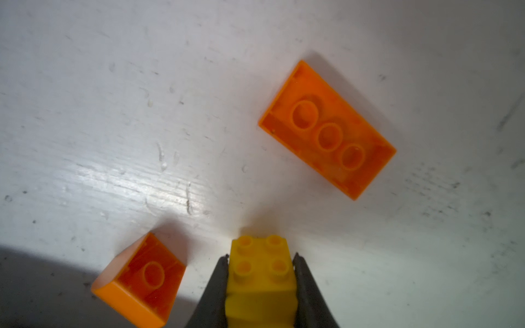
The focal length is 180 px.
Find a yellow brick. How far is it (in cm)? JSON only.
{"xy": [261, 289], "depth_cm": 7.3}
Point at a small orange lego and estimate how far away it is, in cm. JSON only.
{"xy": [137, 283], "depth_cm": 8.6}
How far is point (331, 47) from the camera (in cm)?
8.9
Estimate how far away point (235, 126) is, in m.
0.10
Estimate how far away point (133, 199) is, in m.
0.10
